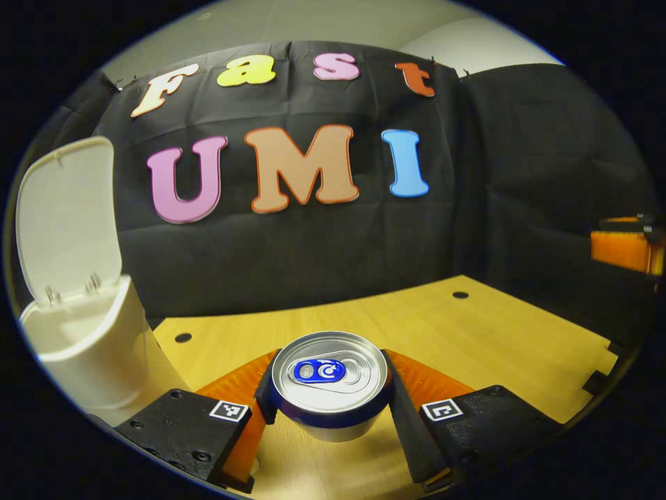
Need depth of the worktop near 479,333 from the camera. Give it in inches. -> 17.3
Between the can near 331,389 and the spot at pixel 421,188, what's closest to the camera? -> can near 331,389
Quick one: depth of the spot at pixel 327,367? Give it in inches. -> 4.3
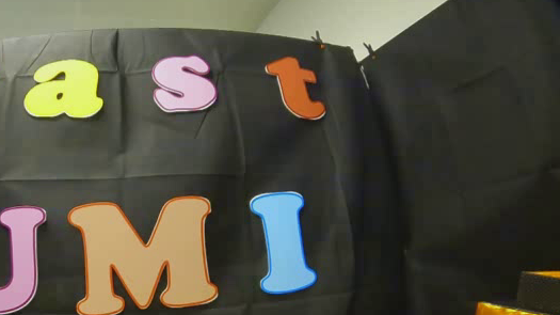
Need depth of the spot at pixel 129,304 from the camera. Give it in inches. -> 26.5
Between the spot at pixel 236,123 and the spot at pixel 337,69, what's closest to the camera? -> spot at pixel 236,123
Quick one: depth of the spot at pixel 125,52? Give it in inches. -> 39.8
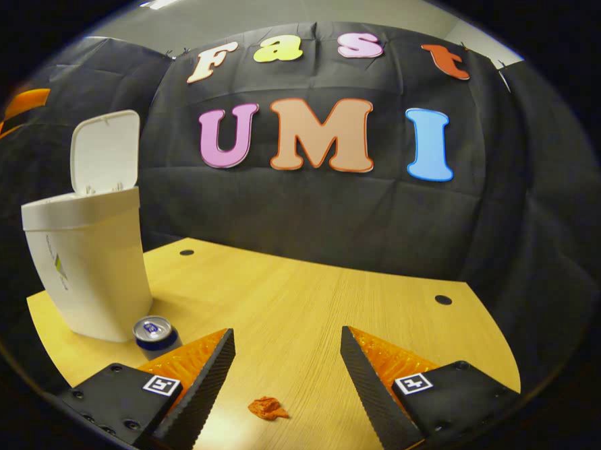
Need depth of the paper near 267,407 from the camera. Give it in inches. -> 6.7
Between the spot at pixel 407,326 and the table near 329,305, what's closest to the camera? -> spot at pixel 407,326
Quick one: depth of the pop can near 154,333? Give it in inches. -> 6.5
